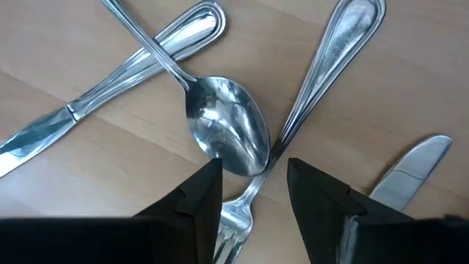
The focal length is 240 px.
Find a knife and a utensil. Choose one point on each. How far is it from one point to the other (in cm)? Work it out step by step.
Knife: at (399, 184), depth ≈ 11.9 cm
Utensil: at (357, 17), depth ≈ 10.8 cm
Difference across the image ≈ 8.3 cm
Depth difference = 11.9 − 10.8 = 1.1 cm
Total distance = √(difference across the image² + depth difference²) = √(8.3² + 1.1²) = 8.4 cm
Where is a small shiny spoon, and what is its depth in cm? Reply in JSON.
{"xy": [225, 119], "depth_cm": 11.9}
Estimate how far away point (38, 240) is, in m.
0.03
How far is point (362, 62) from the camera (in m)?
0.11
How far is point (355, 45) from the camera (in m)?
0.11
